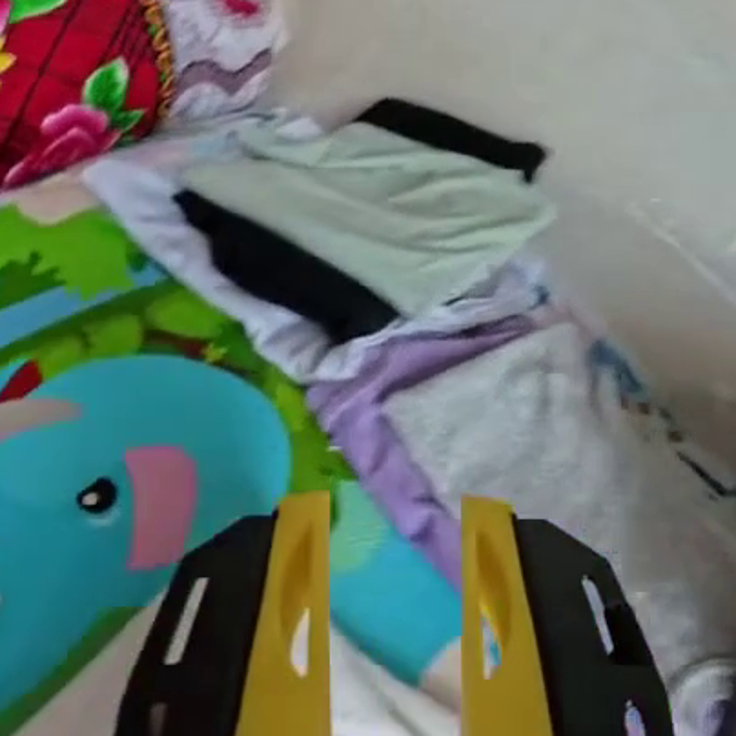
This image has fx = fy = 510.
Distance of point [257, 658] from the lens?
The distance from the camera to point [257, 658] is 2.7 inches.
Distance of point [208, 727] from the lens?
The distance from the camera to point [208, 727] is 2.3 inches.
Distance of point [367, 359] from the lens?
The distance from the camera to point [367, 359] is 18.2 inches.
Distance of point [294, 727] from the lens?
The distance from the camera to point [294, 727] is 2.3 inches.
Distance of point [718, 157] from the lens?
The distance from the camera to point [718, 157] is 19.3 inches.
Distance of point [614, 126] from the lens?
The distance from the camera to point [614, 126] is 22.2 inches.
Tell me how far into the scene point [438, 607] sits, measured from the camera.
From the viewpoint of this photo, point [438, 607] is 14.3 inches away.
